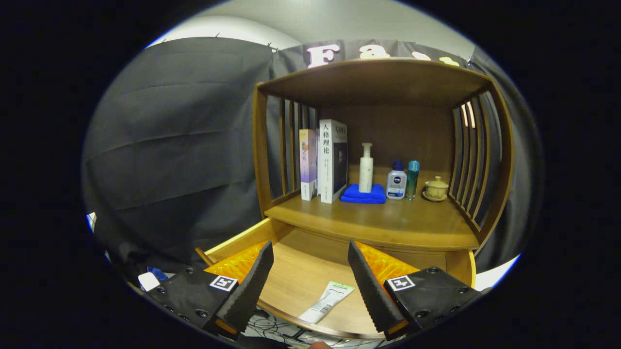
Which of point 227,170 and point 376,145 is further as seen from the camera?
point 227,170

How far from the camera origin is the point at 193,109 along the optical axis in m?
0.615

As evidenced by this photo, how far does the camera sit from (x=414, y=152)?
0.490 metres

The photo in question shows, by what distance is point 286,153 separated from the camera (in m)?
0.492

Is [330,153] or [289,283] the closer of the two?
[289,283]

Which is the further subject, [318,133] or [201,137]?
[201,137]

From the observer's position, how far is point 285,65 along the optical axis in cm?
101.9

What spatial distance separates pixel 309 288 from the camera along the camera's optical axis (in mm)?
251

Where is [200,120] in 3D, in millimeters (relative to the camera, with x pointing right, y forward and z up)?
(-652, 668, 392)

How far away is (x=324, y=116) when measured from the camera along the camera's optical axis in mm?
629

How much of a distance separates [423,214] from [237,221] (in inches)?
36.86

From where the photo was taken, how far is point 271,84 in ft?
1.077

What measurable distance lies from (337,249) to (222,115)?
993 millimetres

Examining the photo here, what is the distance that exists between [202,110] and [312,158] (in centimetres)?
78.3

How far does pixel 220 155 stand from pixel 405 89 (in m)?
0.945

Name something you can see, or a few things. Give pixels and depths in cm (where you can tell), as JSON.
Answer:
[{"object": "light-brown wooden drawer", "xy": [310, 261], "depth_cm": 33.5}, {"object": "smooth honey-coloured wooden countertop", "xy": [388, 225], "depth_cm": 31.0}, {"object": "white tube", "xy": [326, 301]}]

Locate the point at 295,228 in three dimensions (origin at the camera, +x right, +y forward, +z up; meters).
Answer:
(-0.061, 0.484, -0.174)

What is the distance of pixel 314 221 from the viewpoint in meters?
0.355
